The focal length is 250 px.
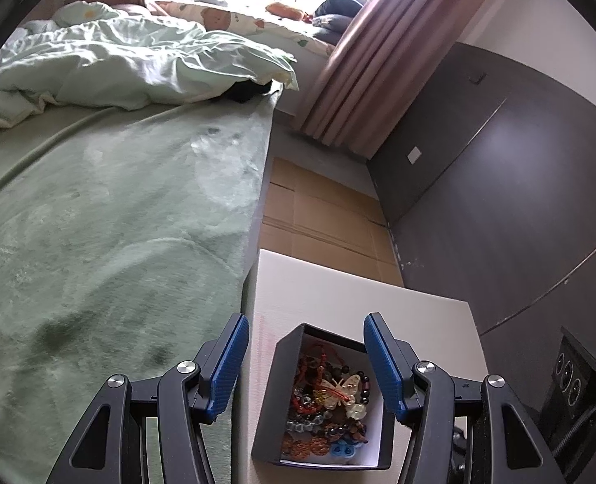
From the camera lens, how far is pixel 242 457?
0.15 m

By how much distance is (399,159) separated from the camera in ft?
4.64

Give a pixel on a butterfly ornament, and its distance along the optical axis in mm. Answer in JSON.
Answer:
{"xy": [341, 389], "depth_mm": 193}

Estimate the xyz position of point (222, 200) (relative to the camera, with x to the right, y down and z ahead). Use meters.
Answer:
(-0.103, -0.057, 0.332)

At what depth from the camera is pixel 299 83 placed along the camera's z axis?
1.40m

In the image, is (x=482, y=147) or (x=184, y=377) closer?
(x=184, y=377)

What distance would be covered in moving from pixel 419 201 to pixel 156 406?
1310mm

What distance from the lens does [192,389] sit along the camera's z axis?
0.07 m

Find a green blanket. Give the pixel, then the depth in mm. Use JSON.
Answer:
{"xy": [96, 232], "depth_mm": 211}

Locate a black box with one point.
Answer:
(290, 398)

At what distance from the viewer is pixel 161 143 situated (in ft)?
1.13

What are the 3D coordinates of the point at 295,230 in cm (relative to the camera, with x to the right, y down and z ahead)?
(-1.1, -4.9, 103.5)

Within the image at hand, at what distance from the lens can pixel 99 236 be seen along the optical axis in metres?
0.21

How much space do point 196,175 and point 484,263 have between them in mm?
924

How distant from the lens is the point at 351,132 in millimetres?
1550

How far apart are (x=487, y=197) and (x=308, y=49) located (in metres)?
1.27

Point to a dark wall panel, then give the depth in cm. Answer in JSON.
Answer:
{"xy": [508, 192], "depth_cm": 68.3}

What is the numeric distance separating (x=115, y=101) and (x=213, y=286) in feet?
1.40

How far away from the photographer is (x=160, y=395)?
0.06m

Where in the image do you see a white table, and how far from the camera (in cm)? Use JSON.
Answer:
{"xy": [344, 295], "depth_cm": 31.5}

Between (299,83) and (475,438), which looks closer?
(475,438)

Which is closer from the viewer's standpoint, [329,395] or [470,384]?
[470,384]
